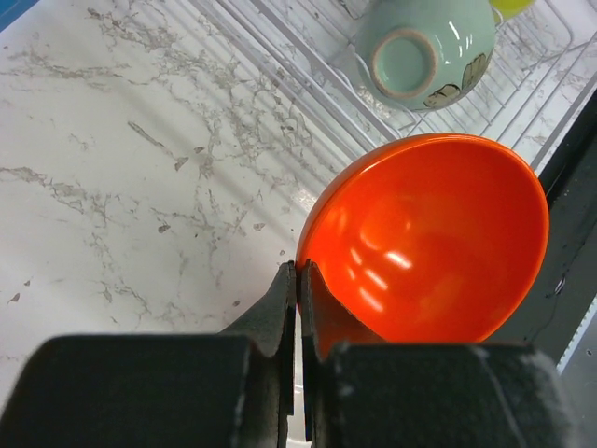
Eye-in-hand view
How far into the scene is the spot at pixel (283, 87), counting from the camera? Answer in centimeters. -> ~36.5 centimeters
The spot at pixel (344, 94) is how far from the camera? Answer in centimeters. -> ~38.2 centimeters
Depth estimate for the spot at pixel (235, 307), please. Answer in centimeters. -> ~33.7 centimeters
Say the depth of the spot at pixel (90, 126). Answer in centimeters. -> ~31.7 centimeters
Which is farther out, the spot at pixel (329, 318) or the spot at pixel (40, 389)? -> the spot at pixel (329, 318)
How far is the spot at pixel (451, 25) from me, looking through this camera? Answer in centimeters. -> ~27.3 centimeters
